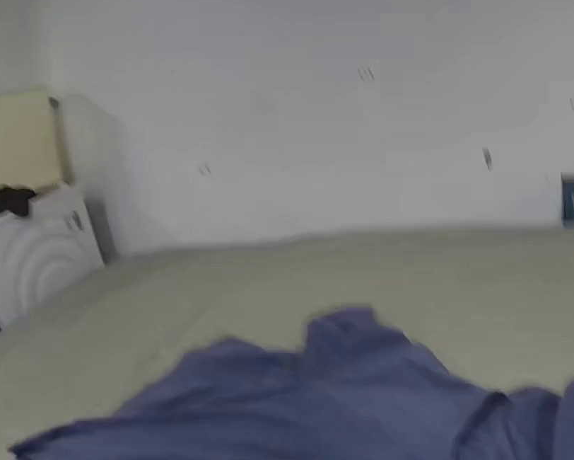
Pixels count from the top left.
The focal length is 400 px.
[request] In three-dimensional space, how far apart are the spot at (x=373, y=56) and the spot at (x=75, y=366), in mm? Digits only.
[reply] 1102
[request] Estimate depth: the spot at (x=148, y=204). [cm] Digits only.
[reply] 168.1
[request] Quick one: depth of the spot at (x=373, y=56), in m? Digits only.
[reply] 1.143
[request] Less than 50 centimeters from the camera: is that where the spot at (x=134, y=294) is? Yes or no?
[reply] No.
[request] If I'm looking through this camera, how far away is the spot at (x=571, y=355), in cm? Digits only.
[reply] 39.8
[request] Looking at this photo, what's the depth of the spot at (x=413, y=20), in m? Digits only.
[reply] 1.062
